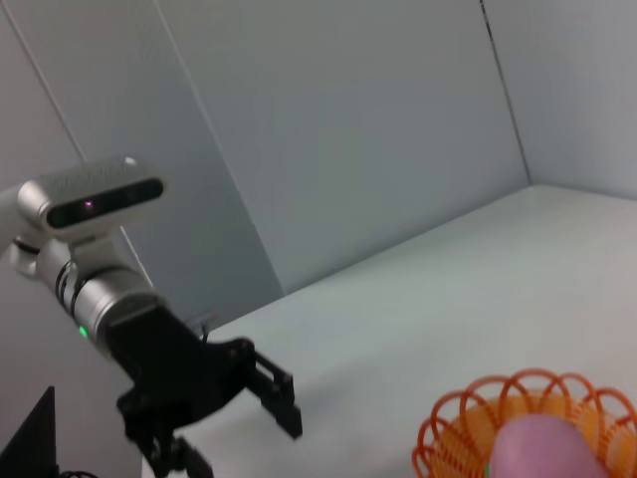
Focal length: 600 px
Input: For my depth test, please say which of the basket at (458,423) and the point at (358,128) is the farther object.
Output: the point at (358,128)
Input: For my depth test, please say which of the point at (351,436) and the point at (430,201) is the farther object.
Output: the point at (430,201)
Input: For my depth test, please say which of the point at (493,127) and the point at (59,354) is the farther object.
Output: the point at (59,354)
Input: At what distance from the camera does the point at (58,161) appear? [cm]
Output: 86.5 cm
Input: Give me the direct distance from the point at (59,354) to the basket at (458,423). [cm]
Output: 78.8 cm
Input: What's the camera depth reading for the point at (228,184)? [cm]
Output: 88.1 cm
Input: How distant is the point at (358,128) from the point at (430,201)? [cm]
Output: 14.5 cm
